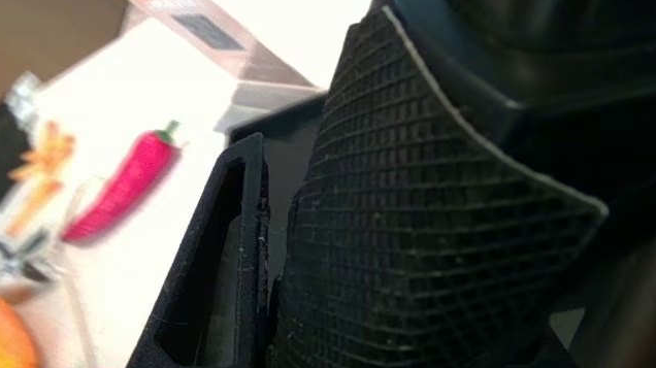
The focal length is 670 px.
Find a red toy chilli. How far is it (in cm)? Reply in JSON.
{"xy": [153, 153], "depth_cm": 57.0}
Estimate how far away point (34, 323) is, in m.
0.627
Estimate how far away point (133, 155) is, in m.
0.580
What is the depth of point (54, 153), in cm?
75.4
